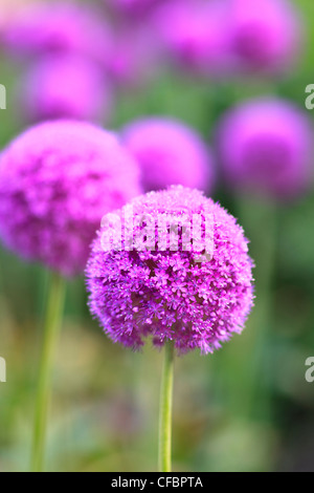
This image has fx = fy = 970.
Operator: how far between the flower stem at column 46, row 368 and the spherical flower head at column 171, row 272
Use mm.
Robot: 200
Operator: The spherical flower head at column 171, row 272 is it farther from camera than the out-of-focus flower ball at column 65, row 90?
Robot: No
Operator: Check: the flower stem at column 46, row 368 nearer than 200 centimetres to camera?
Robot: Yes
